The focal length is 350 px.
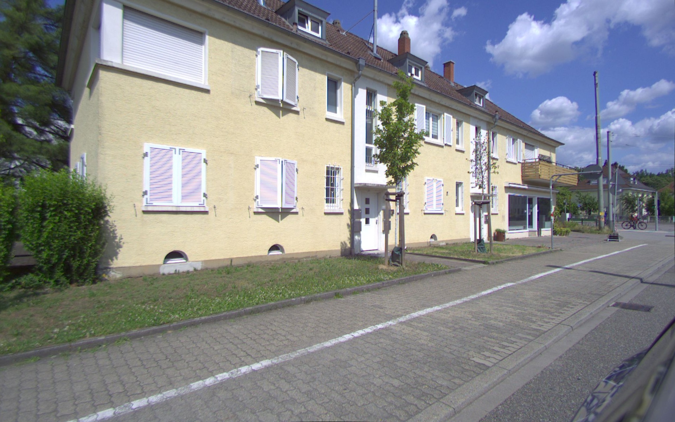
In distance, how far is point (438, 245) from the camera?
1430cm

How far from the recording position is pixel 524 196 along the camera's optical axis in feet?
69.1

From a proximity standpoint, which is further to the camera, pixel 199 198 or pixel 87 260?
pixel 199 198

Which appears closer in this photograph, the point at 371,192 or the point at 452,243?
the point at 371,192

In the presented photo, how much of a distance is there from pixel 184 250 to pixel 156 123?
9.40 ft

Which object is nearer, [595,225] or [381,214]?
[381,214]

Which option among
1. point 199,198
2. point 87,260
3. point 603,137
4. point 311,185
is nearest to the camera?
point 87,260

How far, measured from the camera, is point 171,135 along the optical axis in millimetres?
8130

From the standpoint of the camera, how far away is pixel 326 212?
36.5 feet

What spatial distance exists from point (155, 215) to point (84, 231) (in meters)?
1.52

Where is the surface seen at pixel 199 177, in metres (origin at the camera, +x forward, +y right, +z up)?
(8.51, -3.26, 0.70)

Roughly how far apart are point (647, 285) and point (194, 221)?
10163mm

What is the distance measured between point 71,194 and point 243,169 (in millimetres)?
3910

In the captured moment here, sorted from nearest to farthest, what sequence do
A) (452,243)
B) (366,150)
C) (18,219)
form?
(18,219) < (366,150) < (452,243)

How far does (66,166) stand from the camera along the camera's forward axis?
6.53m

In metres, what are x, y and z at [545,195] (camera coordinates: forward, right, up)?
(23.21, 14.14, 0.74)

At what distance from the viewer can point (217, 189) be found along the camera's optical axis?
8.81 metres

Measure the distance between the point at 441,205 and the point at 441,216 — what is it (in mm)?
484

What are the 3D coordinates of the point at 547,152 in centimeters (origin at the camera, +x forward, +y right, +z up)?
(2346, 1439, 351)

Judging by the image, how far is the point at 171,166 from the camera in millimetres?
8053

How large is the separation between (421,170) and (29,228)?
40.5 ft

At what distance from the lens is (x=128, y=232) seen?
752 cm

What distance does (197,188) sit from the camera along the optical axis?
27.8 feet
